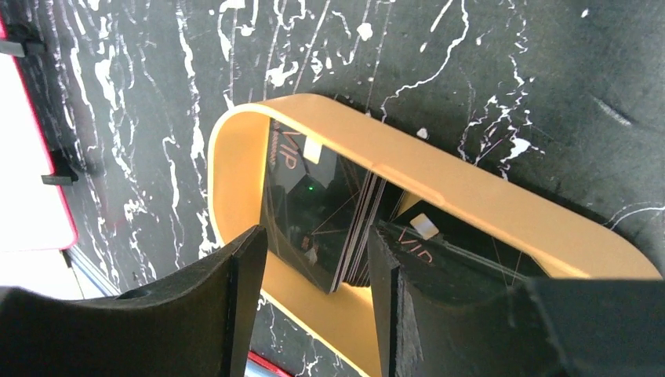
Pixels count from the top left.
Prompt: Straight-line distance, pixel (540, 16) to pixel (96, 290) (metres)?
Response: 0.76 meters.

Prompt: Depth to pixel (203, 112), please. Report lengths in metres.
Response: 0.23 meters.

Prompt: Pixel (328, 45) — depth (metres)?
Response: 0.15 meters.

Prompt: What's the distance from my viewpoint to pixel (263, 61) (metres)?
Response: 0.18 meters.

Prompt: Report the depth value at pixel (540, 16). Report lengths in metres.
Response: 0.11 meters.

